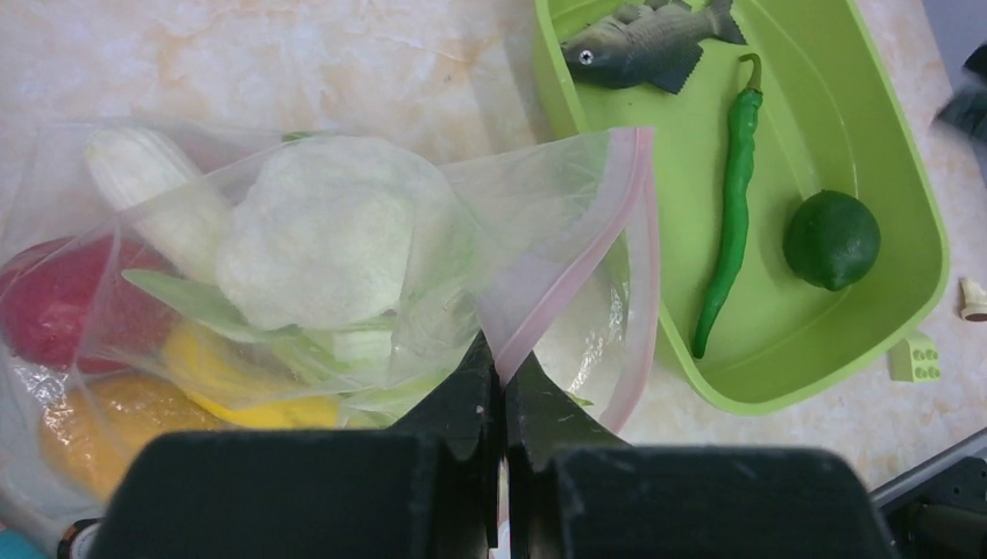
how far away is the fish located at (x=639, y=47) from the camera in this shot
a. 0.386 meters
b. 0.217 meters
a. 0.386 meters
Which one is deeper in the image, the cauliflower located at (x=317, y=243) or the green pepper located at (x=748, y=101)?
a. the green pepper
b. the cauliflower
a. the green pepper
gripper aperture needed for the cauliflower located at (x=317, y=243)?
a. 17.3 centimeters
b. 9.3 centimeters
b. 9.3 centimeters
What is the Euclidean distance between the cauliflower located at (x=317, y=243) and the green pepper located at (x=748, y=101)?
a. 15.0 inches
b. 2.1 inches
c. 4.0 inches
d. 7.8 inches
a. 15.0 inches
